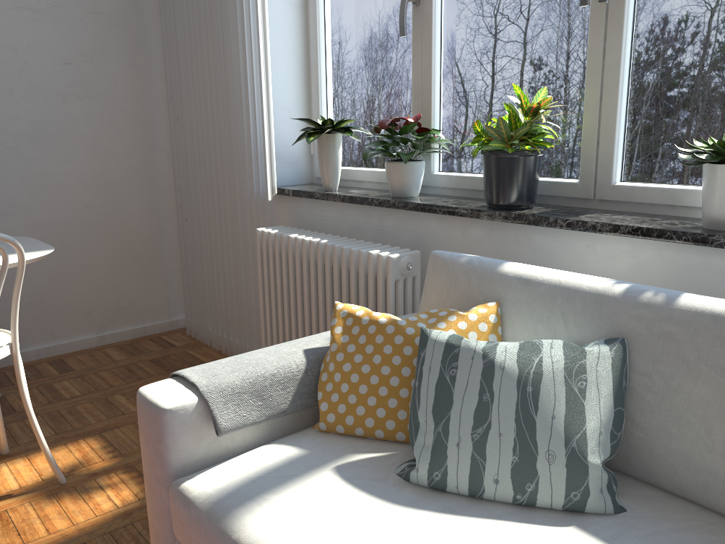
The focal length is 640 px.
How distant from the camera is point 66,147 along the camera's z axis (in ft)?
11.2

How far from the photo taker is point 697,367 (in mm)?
1246

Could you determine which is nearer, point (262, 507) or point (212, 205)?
point (262, 507)

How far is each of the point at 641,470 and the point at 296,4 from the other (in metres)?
2.45

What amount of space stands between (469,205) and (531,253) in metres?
0.30

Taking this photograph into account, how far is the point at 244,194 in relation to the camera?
3058mm

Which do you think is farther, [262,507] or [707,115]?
[707,115]

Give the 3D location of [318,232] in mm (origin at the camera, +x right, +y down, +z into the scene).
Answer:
(-183, -161, 2649)

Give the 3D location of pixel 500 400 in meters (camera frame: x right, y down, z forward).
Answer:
(0.28, 0.26, 1.30)

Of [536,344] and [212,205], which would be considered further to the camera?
[212,205]

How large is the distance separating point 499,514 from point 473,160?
58.4 inches

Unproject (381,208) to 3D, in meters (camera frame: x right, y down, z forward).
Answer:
(0.07, -0.24, 2.45)

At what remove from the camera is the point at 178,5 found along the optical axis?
3.26m

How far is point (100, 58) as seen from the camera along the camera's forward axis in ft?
11.4

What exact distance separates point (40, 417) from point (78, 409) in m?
0.15

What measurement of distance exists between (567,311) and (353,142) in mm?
1670

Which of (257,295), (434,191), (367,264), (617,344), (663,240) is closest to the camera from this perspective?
(617,344)

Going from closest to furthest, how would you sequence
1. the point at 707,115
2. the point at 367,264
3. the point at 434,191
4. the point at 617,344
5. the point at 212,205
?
the point at 617,344
the point at 707,115
the point at 367,264
the point at 434,191
the point at 212,205

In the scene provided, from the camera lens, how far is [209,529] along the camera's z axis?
4.23 feet

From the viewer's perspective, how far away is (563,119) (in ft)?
6.86

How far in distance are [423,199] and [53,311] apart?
228 cm

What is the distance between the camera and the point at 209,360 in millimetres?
3420

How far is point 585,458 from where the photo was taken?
1216 millimetres
